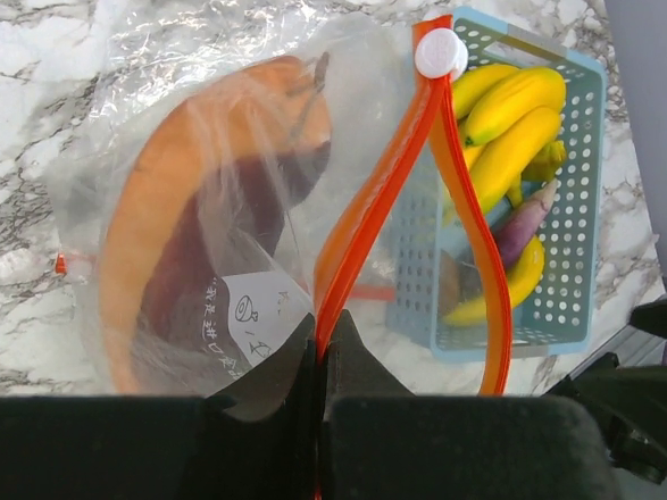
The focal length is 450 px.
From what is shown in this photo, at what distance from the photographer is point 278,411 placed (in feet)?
0.211

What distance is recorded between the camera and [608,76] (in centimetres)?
58.9

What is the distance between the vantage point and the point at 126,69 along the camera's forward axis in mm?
335

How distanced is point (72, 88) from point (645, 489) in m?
0.846

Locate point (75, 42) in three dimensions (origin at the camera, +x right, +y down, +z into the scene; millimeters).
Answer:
(-181, -146, 320)

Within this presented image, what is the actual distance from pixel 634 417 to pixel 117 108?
1.275 ft

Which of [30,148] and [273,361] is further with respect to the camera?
[30,148]

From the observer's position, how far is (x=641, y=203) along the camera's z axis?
24.68 inches

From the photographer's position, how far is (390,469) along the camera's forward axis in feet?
0.096

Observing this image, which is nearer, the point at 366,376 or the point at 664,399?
the point at 366,376

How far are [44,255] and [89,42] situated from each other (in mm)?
154

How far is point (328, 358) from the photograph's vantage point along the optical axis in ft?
0.324

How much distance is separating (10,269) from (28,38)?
0.157 meters

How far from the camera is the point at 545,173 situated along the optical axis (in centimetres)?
47.3

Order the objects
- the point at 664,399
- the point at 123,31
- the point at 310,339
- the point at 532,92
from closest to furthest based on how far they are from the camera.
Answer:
the point at 310,339 → the point at 664,399 → the point at 123,31 → the point at 532,92

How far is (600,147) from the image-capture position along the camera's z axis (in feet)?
1.451

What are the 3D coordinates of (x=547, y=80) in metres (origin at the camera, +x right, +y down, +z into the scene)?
(0.189, -0.150, 0.389)

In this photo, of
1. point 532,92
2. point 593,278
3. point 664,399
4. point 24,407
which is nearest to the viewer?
point 24,407

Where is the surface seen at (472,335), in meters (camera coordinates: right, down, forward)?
(0.128, 0.079, 0.404)

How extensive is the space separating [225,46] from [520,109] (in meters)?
0.250

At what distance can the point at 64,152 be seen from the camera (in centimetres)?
31.8

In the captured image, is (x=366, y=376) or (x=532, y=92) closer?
(x=366, y=376)

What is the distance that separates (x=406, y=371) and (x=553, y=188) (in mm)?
254
